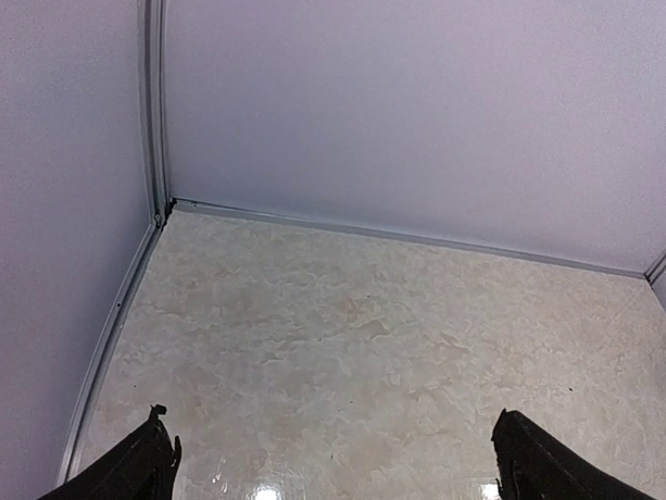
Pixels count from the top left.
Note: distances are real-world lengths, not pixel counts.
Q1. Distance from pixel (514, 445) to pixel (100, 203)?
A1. 49.1 cm.

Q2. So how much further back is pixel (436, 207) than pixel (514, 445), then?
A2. 58.0 cm.

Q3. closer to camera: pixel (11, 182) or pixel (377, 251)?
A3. Pixel (11, 182).

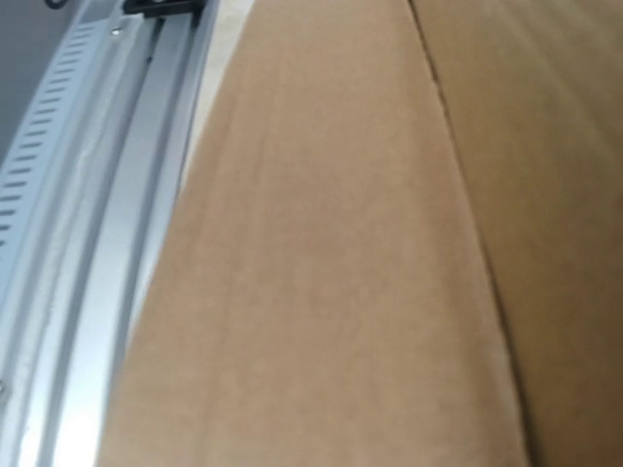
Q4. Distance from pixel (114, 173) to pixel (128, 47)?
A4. 12.5 cm.

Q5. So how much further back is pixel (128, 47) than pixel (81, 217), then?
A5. 8.3 cm.

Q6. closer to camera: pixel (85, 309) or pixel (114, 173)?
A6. Pixel (85, 309).

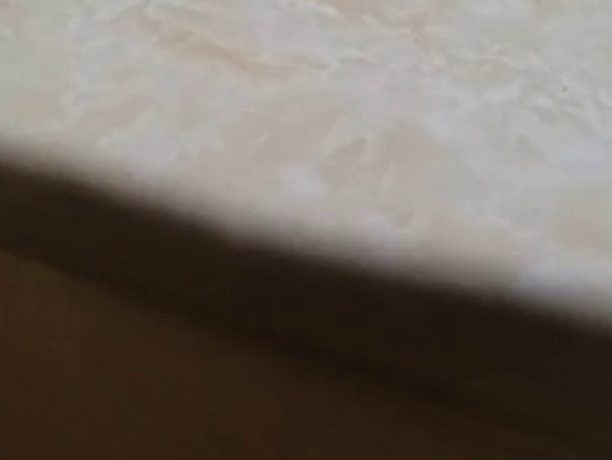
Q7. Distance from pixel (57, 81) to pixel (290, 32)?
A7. 8.4 cm.

